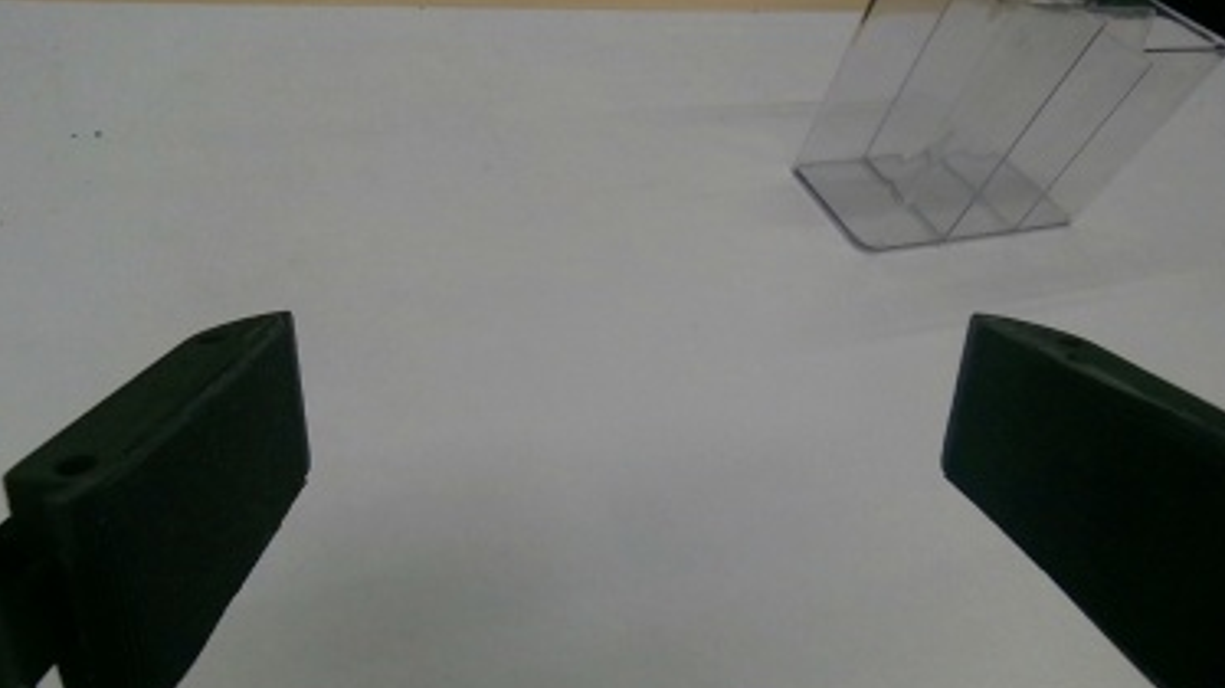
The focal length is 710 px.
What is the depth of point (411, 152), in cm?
28.3
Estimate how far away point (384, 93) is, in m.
0.31
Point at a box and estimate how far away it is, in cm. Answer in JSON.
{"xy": [1000, 99], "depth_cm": 24.2}
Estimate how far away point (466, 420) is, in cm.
20.4
